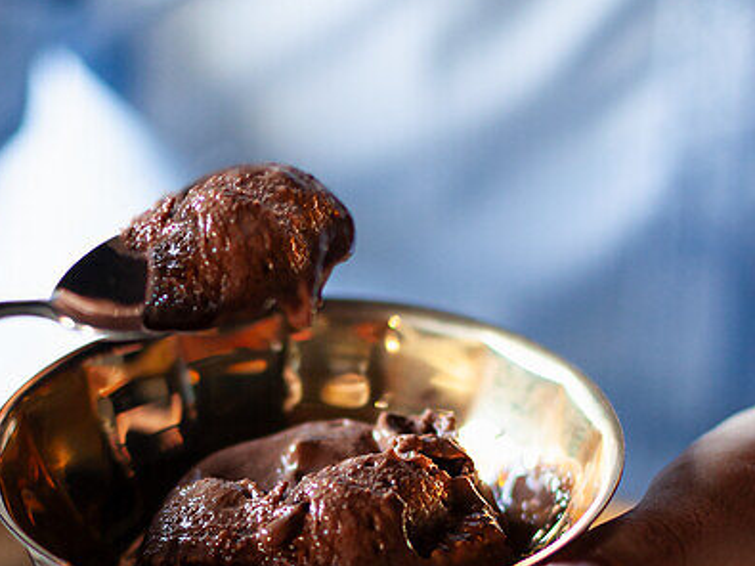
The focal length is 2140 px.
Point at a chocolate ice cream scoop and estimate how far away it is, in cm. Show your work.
Location: (327, 519)
Endpoints: (142, 544), (490, 498)
Size in pixels = √((490 - 142)² + (544 - 498)²) = 351 px
Physical size ≈ 5.8 cm
Distance = focal length × physical size / size in pixels = 2140 × 5.8 / 351 = 35.4 cm
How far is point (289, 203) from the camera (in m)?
0.369
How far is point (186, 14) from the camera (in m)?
0.512
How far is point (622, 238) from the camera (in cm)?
50.9
